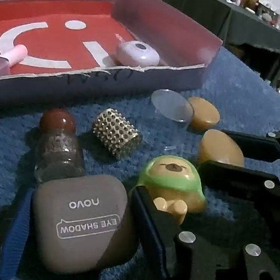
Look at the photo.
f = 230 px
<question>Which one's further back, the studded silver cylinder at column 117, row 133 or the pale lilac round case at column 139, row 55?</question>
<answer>the pale lilac round case</answer>
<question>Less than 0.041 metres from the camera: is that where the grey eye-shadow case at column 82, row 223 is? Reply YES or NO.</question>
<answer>NO</answer>
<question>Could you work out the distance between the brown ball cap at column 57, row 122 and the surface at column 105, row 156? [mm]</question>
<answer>43 millimetres</answer>
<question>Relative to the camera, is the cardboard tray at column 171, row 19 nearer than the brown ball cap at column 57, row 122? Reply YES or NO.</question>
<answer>NO</answer>
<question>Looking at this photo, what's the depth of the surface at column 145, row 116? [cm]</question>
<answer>21.4 centimetres</answer>
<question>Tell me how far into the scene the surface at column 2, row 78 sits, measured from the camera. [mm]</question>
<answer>129 millimetres</answer>
